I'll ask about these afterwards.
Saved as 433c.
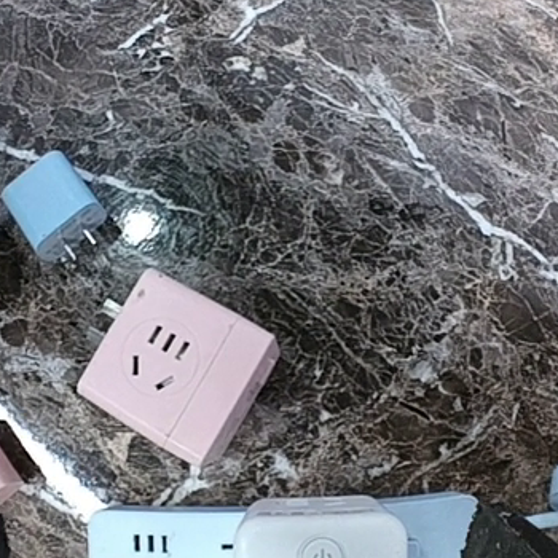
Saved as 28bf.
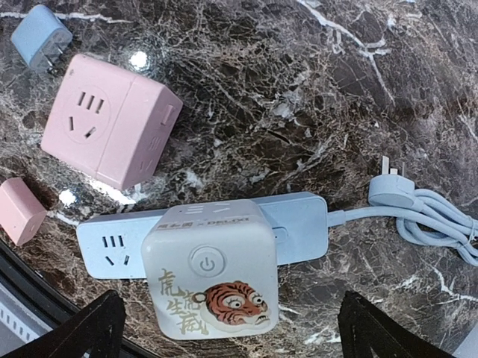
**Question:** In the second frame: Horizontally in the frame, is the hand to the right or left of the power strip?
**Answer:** Right

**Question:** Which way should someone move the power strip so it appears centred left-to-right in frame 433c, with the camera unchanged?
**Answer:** Right

